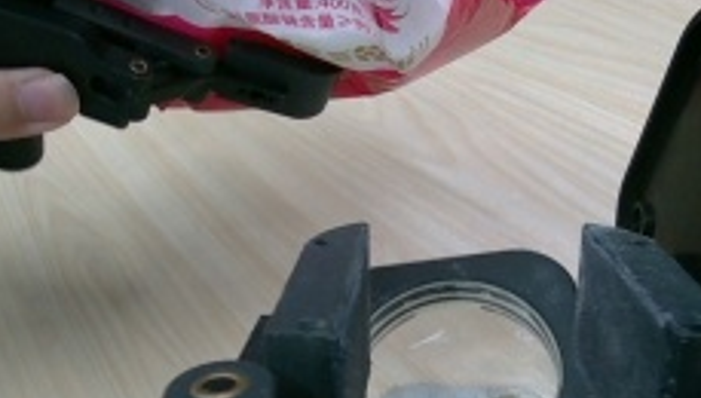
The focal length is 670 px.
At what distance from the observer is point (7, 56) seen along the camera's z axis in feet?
0.68

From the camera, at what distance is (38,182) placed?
0.41 metres

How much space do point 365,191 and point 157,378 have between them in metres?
0.13

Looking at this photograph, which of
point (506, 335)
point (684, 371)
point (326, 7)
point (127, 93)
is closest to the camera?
point (684, 371)

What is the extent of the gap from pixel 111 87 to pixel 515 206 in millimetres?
184

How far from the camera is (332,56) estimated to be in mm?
198

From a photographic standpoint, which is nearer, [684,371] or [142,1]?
[684,371]

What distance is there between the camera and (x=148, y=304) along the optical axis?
1.062ft

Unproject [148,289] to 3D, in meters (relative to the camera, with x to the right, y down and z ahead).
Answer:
(-0.096, 0.044, 0.330)

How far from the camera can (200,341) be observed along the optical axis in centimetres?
30.1

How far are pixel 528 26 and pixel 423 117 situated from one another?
0.331 feet

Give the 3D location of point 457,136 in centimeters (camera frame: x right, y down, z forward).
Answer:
(5.8, -3.3, 35.5)

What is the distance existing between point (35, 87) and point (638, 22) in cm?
33.0

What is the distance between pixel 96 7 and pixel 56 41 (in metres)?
0.01

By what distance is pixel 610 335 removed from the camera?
8.9 cm

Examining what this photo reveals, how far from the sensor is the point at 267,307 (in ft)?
1.00

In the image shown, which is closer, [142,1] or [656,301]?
[656,301]

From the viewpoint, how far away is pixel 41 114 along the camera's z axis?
0.21 meters

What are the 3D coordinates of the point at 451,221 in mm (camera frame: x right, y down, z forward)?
(49, 11, 314)

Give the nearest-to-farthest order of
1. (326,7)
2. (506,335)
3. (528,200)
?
(326,7)
(506,335)
(528,200)

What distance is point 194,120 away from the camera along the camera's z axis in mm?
419

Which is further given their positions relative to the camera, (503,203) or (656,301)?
(503,203)

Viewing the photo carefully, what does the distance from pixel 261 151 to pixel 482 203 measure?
13.4 cm
